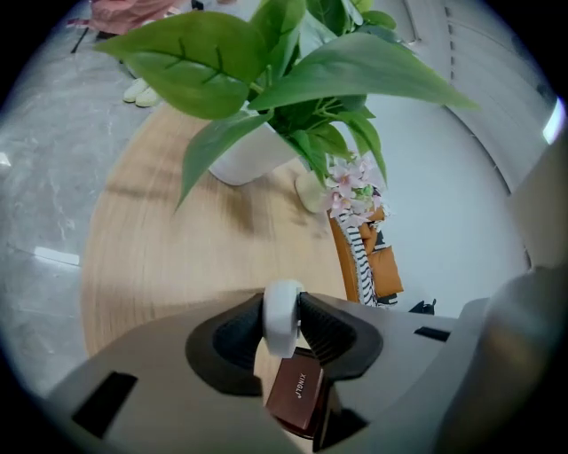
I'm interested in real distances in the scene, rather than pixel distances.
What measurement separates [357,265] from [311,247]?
1.010m

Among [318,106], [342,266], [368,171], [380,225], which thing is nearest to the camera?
[318,106]

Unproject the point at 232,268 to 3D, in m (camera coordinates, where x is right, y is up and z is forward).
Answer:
(-0.054, -0.040, 0.135)

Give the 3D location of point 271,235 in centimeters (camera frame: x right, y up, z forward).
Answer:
(-1.8, -0.8, 20.0)

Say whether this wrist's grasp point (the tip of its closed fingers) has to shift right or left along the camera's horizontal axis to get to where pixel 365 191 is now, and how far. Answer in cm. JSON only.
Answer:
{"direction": "right", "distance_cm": 16.3}

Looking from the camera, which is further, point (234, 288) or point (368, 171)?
point (368, 171)

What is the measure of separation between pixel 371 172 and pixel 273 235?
0.764 ft

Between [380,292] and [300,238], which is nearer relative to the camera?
[300,238]

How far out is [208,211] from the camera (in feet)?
0.436

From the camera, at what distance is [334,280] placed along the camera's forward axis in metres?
0.331

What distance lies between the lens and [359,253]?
116.4 centimetres

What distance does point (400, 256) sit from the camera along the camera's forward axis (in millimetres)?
1281

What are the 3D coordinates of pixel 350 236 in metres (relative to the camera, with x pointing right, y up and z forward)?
(0.608, -0.056, 1.144)

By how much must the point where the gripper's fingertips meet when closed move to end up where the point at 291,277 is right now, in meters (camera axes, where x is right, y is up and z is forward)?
(0.005, -0.022, 0.094)

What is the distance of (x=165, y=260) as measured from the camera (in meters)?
0.088

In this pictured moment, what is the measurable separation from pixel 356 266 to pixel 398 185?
50.34 inches

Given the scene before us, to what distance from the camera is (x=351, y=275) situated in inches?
41.86

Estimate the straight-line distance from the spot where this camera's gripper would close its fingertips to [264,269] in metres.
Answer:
0.066

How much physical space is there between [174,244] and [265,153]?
12.0cm

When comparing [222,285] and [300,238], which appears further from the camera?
[300,238]

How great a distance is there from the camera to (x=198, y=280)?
10.4cm

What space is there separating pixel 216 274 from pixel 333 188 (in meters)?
0.230

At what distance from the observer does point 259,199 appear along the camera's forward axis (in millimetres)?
206

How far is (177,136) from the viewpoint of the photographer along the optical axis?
0.119m

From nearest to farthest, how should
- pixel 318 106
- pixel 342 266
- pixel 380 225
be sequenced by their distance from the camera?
pixel 318 106 → pixel 342 266 → pixel 380 225

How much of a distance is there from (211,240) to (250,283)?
0.064 meters

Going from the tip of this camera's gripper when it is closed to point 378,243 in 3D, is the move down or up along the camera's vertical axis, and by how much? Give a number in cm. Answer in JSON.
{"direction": "down", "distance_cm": 10.9}
